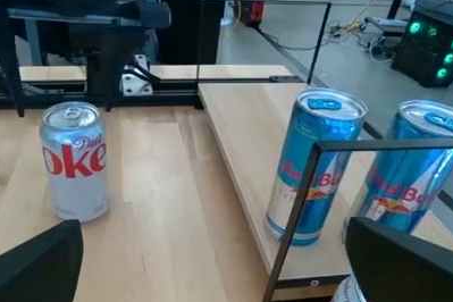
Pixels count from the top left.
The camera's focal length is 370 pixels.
**The arm nudges the blue-tabbed can seen at <409, 174> directly toward the silver Diet Coke can seen at <70, 128>. In which image direction does the blue-tabbed can seen at <409, 174> move, right or left?**
left

**If the gripper swept sideways toward the silver Diet Coke can seen at <70, 128>, which of its sides, left or right, would the gripper reach first, as seen from the camera?**
right

**Is a left pan the correct fix for the blue-tabbed can seen at <409, 174> being off-centre?**
no

